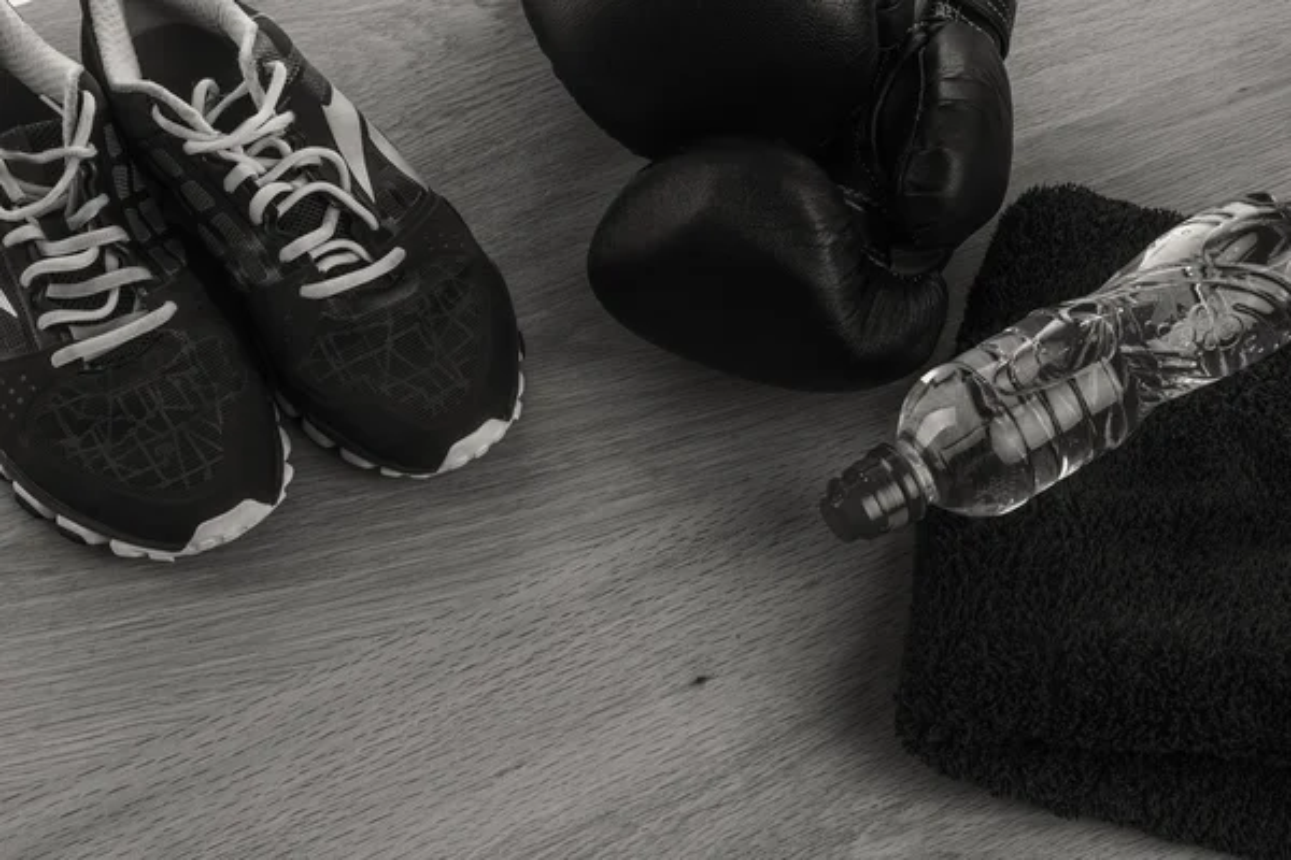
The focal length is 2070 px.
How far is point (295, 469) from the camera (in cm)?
104.4
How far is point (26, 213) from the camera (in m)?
0.988
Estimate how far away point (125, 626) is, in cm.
99.8
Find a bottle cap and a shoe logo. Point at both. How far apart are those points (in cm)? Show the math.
Bottle cap: pixel (874, 497), depth: about 95.6 cm
Shoe logo: pixel (349, 138), depth: about 104.5 cm
Gap in the image plane: about 31.2 cm
Depth gap = 104.5 - 95.6 = 8.9 cm
Total distance = sqrt(gap in the image plane^2 + depth gap^2) = sqrt(31.2^2 + 8.9^2) = 32.4 cm
